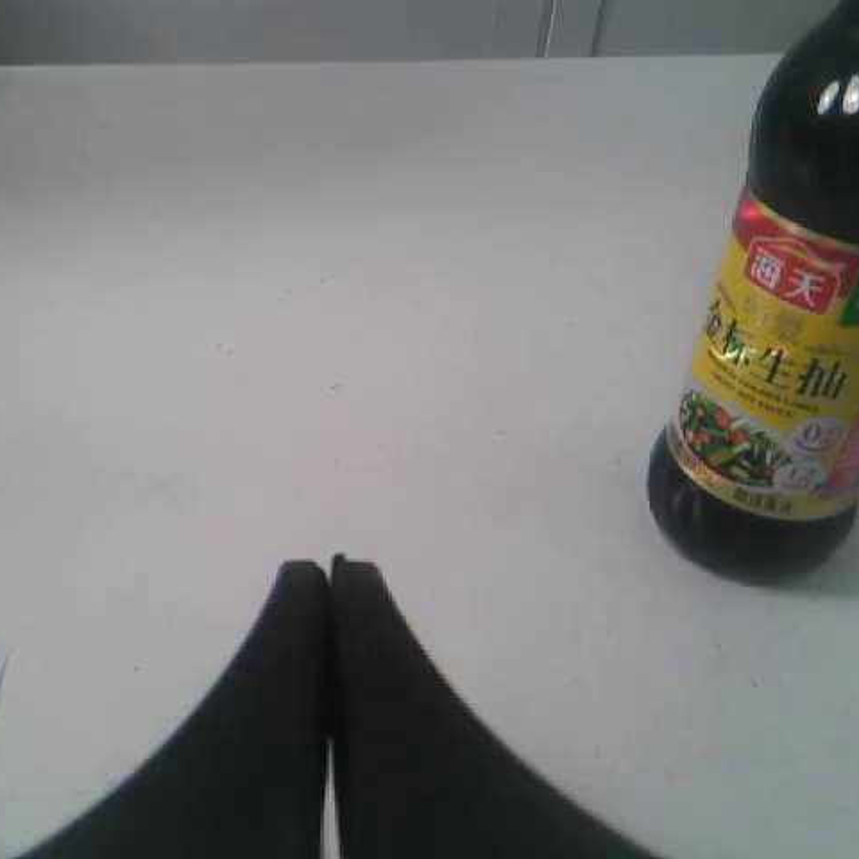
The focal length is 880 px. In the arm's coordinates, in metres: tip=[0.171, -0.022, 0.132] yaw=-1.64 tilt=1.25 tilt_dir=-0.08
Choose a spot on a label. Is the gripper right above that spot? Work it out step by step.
Label: pixel (790, 371)
Going straight down, the gripper lands: below the image
Offset right in the image ≈ 0.133 m
Offset up in the image ≈ 0.123 m
Image right, in the arm's axes = (cos(yaw), sin(yaw)) = (cos(-1.64), sin(-1.64)) = (-0.069, -0.998)
Image up, in the arm's axes = (-sin(yaw), cos(yaw)) = (0.998, -0.069)
Move = offset right · image right + offset up · image up = 0.133 · (-0.069, -0.998) + 0.123 · (0.998, -0.069) = (0.114, -0.141) m
New position = tip + move = (0.171, -0.022) + (0.114, -0.141) = (0.285, -0.163) m
Distance to move = √(0.114² + (-0.141)²) = 0.181 m
Lined up (within 0.02 m)? 0.181 ≥ 0.02, so no
